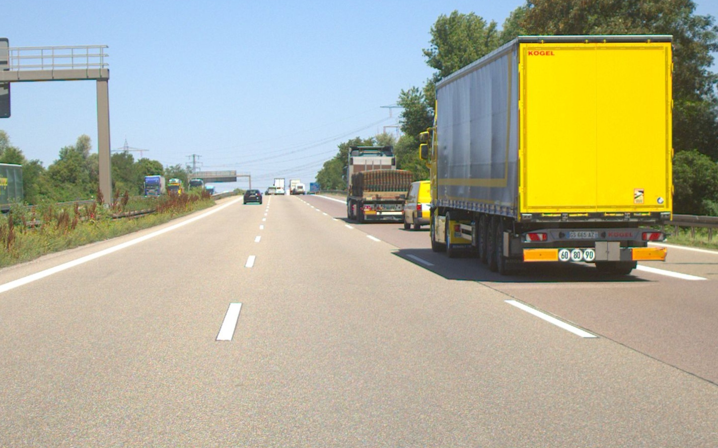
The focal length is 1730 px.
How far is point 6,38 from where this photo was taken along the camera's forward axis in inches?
2993

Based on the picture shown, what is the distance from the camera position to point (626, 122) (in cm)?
2730

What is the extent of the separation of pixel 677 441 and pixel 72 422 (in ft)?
13.0

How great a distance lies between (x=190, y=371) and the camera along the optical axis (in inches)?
584

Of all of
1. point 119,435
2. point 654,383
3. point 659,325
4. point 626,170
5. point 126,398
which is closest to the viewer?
point 119,435

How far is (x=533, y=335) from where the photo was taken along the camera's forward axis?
18463 mm

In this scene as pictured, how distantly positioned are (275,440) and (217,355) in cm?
554

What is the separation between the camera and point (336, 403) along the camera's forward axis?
1255cm

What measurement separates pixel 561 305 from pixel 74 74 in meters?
54.8

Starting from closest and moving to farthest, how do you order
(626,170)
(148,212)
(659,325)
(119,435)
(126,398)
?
(119,435) < (126,398) < (659,325) < (626,170) < (148,212)

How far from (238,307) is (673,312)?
18.6 feet

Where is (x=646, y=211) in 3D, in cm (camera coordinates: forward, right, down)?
(2756, 458, -20)

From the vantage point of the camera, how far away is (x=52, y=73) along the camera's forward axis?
2953 inches

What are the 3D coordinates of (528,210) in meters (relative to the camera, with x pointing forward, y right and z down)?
(29.26, 2.87, -0.22)

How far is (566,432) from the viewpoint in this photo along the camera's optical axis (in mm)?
11000

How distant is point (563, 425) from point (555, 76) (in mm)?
16264

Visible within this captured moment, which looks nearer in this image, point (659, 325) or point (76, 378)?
point (76, 378)

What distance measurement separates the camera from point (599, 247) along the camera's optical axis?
29.0 metres

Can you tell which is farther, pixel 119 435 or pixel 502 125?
pixel 502 125

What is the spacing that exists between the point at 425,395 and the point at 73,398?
103 inches

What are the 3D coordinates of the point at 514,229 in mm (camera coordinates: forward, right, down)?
(31418, 2832, 100)

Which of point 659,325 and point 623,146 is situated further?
point 623,146

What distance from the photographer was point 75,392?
43.2 ft
